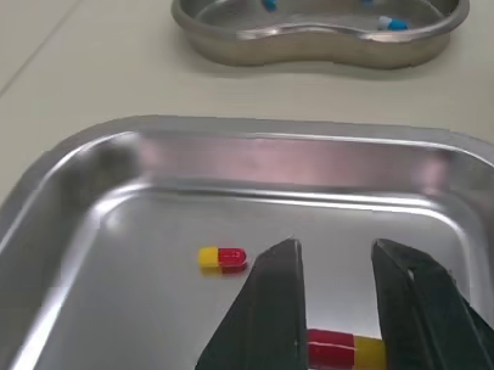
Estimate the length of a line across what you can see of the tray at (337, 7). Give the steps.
Physical size ≈ 17.3 cm
Edge pixels: (172, 5), (467, 10)
Size in pixels = sqrt((467 - 172)^2 + (10 - 5)^2) = 295 px
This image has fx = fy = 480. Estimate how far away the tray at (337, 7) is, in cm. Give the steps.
Depth = focal length * physical size / size in pixels = 480 * 17.3 / 295 = 28.1 cm
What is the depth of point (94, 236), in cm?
20.1
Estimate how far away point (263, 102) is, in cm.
25.8
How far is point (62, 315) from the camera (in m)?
0.178
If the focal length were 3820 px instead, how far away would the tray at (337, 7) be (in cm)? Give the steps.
Depth = focal length * physical size / size in pixels = 3820 * 17.3 / 295 = 224.0 cm
